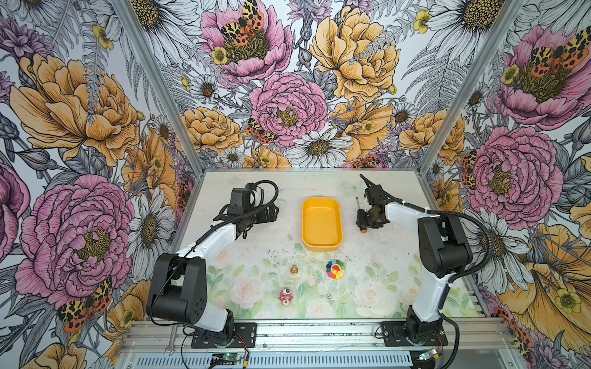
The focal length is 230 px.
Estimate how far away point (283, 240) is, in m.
0.98
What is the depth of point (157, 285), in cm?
45.1
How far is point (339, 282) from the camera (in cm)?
86.9
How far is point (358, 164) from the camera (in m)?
1.26
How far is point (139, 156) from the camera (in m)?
0.81
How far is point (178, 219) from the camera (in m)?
1.07
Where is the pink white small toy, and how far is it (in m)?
(285, 297), 0.788 m
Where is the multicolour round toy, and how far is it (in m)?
(335, 269), 0.883 m
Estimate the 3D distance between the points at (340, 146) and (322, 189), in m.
0.23
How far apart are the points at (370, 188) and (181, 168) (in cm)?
86.0
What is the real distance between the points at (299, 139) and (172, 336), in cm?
91.0
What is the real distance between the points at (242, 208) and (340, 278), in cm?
45.5
